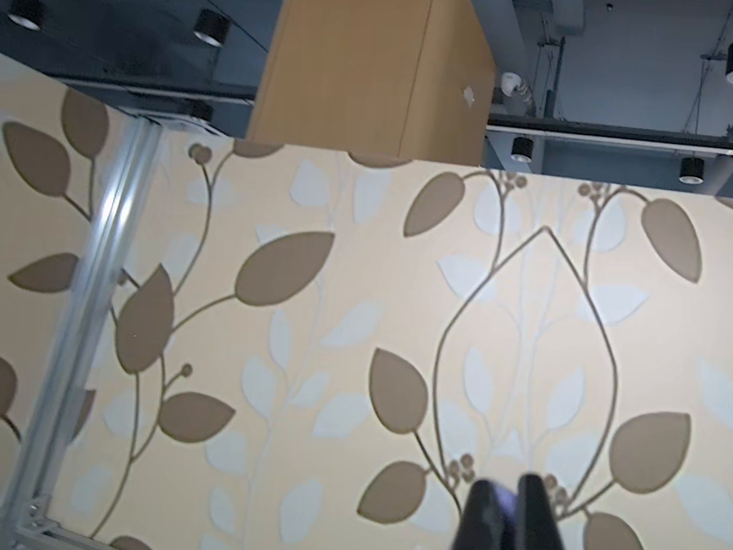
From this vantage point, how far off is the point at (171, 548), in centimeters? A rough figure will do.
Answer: Depth: 73 centimeters.
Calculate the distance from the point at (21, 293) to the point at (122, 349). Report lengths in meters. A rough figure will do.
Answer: I get 0.13 meters.
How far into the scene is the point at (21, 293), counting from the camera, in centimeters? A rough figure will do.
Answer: I'd say 77 centimeters.
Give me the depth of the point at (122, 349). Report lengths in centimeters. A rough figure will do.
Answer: About 82 centimeters.
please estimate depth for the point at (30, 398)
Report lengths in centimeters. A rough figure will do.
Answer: The depth is 81 centimeters.
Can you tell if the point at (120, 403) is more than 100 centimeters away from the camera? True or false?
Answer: false
